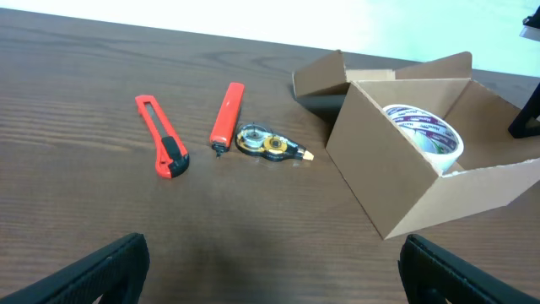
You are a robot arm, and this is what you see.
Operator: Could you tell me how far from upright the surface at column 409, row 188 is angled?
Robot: ~4 deg
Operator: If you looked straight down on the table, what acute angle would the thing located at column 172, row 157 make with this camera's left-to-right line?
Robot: ~62 deg
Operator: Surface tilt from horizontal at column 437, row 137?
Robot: ~76 deg
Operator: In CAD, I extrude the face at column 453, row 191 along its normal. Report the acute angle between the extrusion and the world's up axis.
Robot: ~89 deg
